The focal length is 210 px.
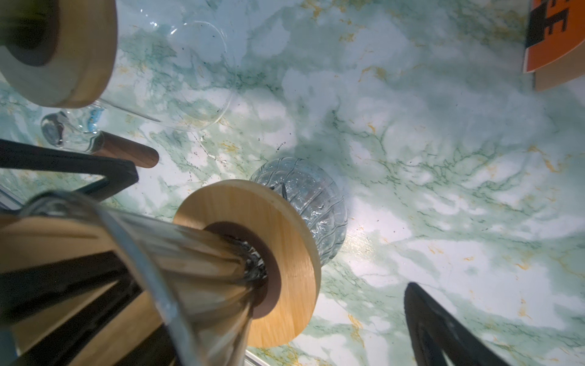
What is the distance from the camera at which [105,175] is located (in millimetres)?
124

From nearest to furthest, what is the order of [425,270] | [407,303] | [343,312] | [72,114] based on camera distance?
[407,303], [72,114], [425,270], [343,312]

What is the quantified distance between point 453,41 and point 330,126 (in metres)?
0.109

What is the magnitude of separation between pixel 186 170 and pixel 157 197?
0.071 m

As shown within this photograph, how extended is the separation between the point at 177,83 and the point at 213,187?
18.7 cm

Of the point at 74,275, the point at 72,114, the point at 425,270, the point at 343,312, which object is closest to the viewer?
the point at 74,275

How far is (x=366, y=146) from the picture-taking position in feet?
0.615

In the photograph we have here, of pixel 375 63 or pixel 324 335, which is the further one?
pixel 324 335

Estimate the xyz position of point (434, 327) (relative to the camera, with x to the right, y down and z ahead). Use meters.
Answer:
(0.045, 0.050, 0.073)

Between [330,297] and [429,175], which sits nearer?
[429,175]

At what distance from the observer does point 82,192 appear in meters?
0.121

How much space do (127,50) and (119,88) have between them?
4.6 cm

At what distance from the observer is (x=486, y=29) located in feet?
0.481

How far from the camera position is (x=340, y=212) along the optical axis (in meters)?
0.196

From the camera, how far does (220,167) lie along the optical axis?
0.240m

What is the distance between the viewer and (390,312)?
216 mm

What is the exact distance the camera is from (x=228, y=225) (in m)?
0.115

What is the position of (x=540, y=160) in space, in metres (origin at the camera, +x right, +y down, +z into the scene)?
(0.174, -0.012, 0.153)

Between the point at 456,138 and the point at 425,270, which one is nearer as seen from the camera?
the point at 456,138

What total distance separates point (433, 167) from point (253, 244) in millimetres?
157

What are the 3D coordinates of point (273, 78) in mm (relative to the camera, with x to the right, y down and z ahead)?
(-35, -91, 199)

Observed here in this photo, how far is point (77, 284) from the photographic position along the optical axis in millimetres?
69

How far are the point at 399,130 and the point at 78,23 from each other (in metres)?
0.205
